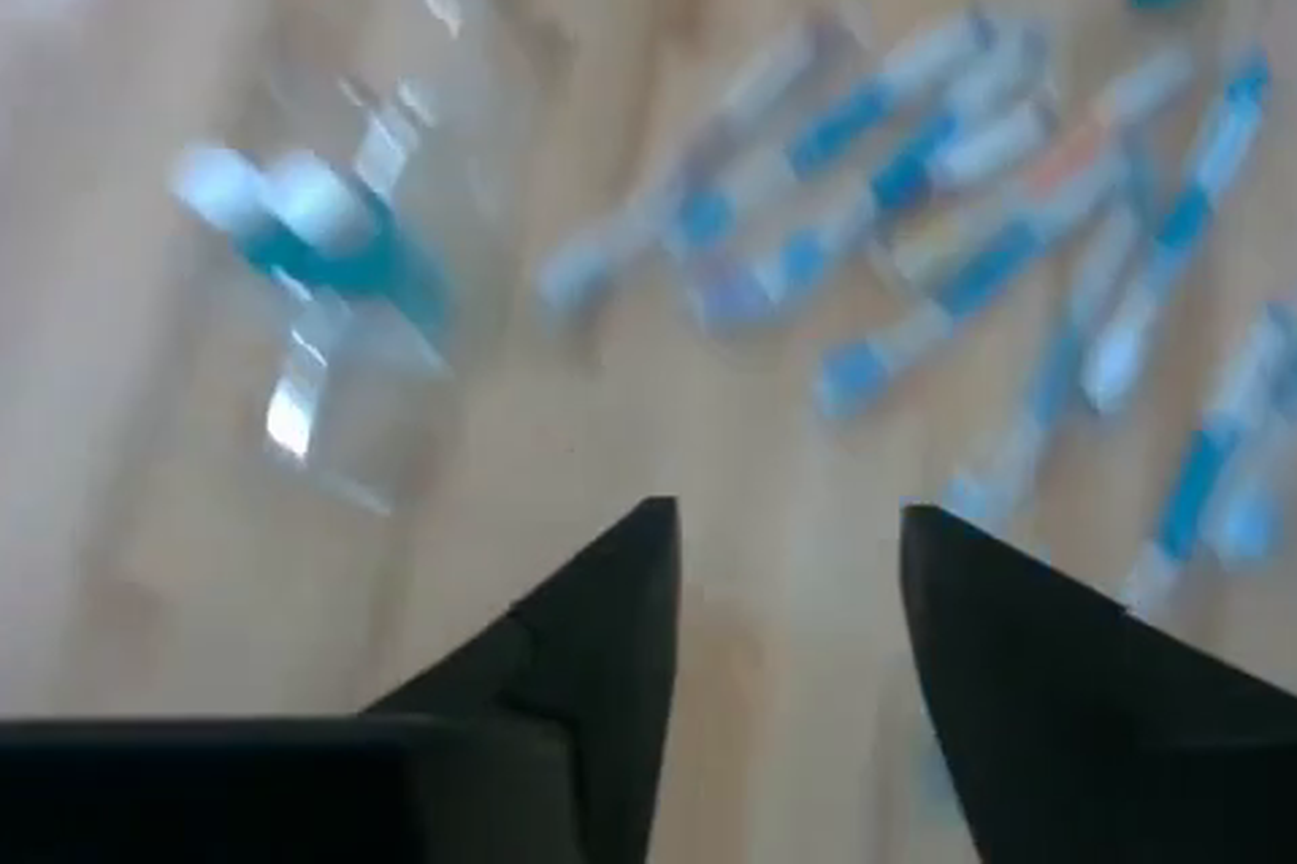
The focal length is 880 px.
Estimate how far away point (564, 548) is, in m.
0.316
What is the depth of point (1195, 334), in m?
0.351
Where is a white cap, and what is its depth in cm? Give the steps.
Pixel: (310, 196)
Opposite edges: (291, 228), (343, 176)
Apparent size = sqrt((343 - 291)**2 + (228 - 176)**2) = 74 px
True size ~ 2.5 cm
Distance = focal length * true size / apparent size = 880 * 2.5 / 74 = 29.7 cm
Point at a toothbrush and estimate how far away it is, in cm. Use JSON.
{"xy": [1236, 115], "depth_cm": 38.0}
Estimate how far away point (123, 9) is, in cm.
36.3
